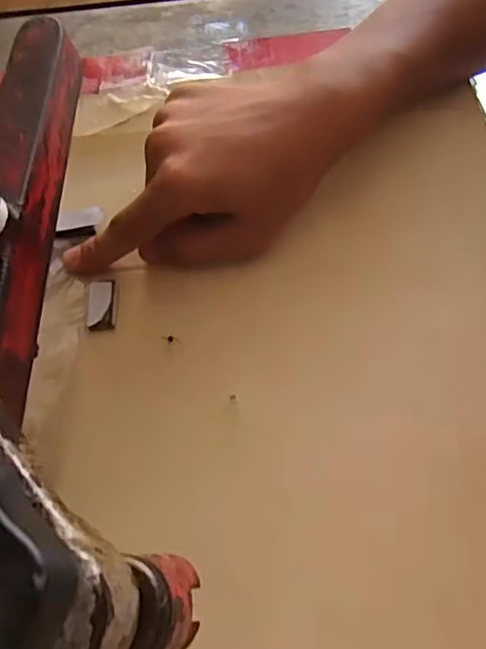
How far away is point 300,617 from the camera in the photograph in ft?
0.79

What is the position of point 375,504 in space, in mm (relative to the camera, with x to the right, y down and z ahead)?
(58, 74, 257)

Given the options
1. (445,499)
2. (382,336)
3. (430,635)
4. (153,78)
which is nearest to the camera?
(430,635)

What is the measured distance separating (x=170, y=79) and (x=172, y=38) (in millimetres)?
50

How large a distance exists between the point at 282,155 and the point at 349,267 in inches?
2.69

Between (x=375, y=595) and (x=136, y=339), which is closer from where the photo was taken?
(x=375, y=595)

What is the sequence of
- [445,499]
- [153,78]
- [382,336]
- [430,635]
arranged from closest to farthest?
[430,635], [445,499], [382,336], [153,78]

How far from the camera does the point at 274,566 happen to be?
9.74 inches

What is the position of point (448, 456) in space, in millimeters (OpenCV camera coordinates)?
(92, 56, 262)

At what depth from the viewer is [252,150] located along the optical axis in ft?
0.86

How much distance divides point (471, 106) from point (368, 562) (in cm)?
27.0

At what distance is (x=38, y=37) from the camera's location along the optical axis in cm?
26.1

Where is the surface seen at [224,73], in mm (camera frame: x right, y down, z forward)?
(-13, -175, 365)

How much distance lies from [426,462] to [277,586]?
81mm

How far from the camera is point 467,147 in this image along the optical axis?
324 millimetres

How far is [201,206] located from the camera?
0.881 ft

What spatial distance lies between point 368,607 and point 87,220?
8.99 inches

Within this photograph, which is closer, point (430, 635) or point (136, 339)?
point (430, 635)

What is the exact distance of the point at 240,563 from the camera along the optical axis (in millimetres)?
247

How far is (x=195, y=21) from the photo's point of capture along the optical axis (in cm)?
39.3

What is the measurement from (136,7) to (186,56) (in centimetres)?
7.7

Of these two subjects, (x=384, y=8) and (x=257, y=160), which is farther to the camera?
(x=384, y=8)

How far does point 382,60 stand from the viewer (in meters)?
0.28
